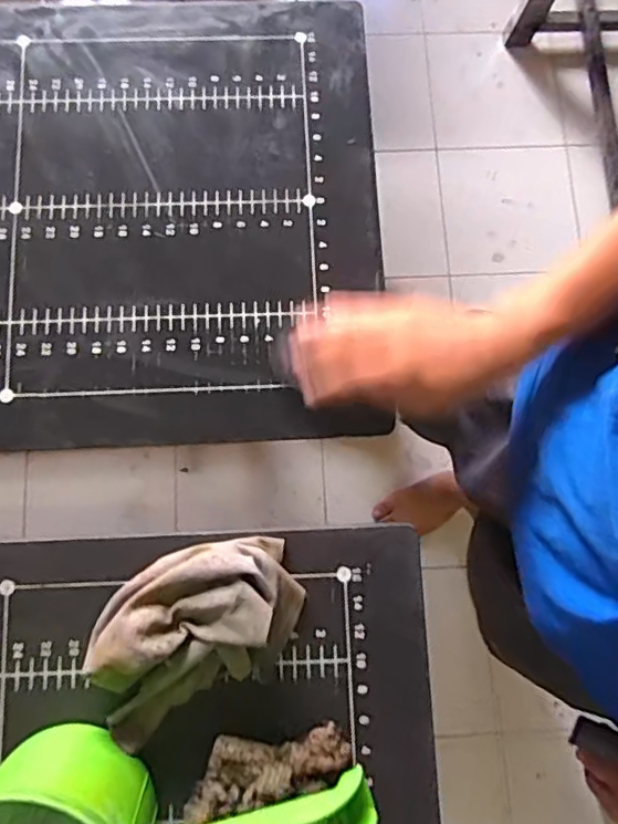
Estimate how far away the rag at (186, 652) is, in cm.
44.2
